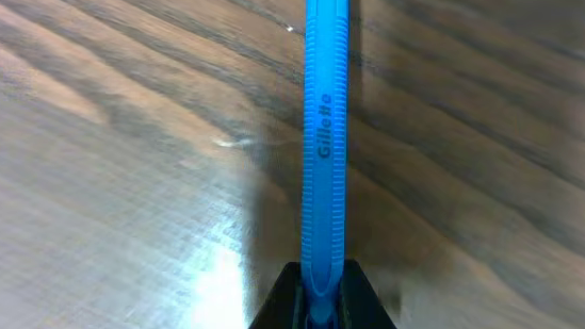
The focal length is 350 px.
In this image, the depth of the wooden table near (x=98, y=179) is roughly 4.4 inches.
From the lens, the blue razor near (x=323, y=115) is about 3.2 inches away.
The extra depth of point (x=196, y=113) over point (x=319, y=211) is 0.9 inches.
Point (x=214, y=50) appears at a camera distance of 4.0 inches.
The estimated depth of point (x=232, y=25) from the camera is 4.0 inches.
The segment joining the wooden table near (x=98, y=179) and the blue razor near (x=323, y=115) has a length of 3.0 inches.
